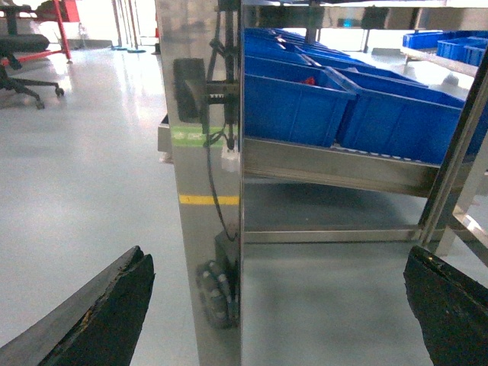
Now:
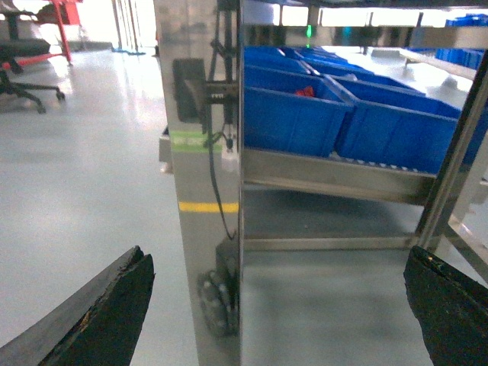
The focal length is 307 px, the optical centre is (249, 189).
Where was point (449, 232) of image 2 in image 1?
[453, 223]
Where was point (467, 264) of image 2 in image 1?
[473, 256]
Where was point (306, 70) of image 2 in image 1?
[307, 62]
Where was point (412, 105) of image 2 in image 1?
[415, 95]
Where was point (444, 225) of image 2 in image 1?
[448, 217]
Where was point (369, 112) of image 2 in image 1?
[371, 101]
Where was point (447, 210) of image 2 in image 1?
[451, 201]
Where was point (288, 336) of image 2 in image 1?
[290, 328]
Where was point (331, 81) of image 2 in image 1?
[332, 71]
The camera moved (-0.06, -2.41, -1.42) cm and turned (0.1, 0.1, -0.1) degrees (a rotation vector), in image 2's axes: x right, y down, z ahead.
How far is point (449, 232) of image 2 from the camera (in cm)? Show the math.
Match in image 1: (453, 223)
Lens distortion: small
With the camera's turn undone = (453, 223) rotated by (-0.1, -0.1, 0.1) degrees = (452, 224)
Parallax in y = 224 - 232 = -8 px, too small to triangulate
Depth by eye ≈ 79.4 cm
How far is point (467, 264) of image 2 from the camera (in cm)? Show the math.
Match in image 1: (473, 256)
Lens distortion: small
With the camera's turn undone = (473, 256) rotated by (-0.1, -0.1, 0.1) degrees = (472, 257)
Parallax in y = 257 - 264 = -7 px, too small to triangulate
Depth by eye ≈ 95.4 cm
